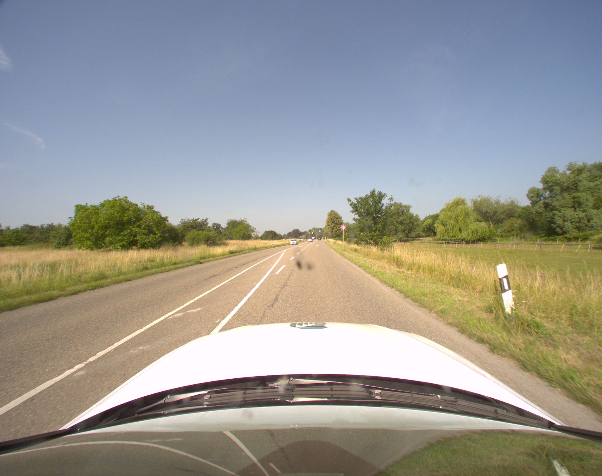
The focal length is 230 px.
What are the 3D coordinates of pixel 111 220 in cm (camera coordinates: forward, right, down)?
(2617, -2252, -180)

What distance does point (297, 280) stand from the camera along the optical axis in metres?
8.23

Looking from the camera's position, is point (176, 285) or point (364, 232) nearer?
point (176, 285)

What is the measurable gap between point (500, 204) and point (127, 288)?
10093 centimetres

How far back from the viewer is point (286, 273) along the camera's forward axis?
32.2 feet

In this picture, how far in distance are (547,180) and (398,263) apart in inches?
2842

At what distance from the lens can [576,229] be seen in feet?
176

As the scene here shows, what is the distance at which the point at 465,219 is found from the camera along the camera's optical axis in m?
63.5

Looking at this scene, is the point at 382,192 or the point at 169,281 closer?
the point at 169,281

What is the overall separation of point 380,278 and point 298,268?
14.7ft

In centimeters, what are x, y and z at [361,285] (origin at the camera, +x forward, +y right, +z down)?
(726, 180, 155)

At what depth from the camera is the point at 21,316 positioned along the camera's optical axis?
15.8 ft

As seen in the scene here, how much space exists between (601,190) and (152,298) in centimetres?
8348

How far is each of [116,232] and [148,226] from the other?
11.8 ft

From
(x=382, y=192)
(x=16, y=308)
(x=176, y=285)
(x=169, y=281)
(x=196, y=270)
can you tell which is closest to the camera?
(x=16, y=308)

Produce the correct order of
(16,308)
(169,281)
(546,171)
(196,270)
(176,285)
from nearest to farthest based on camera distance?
(16,308), (176,285), (169,281), (196,270), (546,171)

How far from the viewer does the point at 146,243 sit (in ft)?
95.8

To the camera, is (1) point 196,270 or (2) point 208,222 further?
(2) point 208,222

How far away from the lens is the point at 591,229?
2036 inches

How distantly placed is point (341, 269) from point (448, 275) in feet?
14.5

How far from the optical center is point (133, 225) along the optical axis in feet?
98.0

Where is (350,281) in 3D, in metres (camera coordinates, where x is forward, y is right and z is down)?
(7.84, 1.58, 1.54)

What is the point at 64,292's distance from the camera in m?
6.71
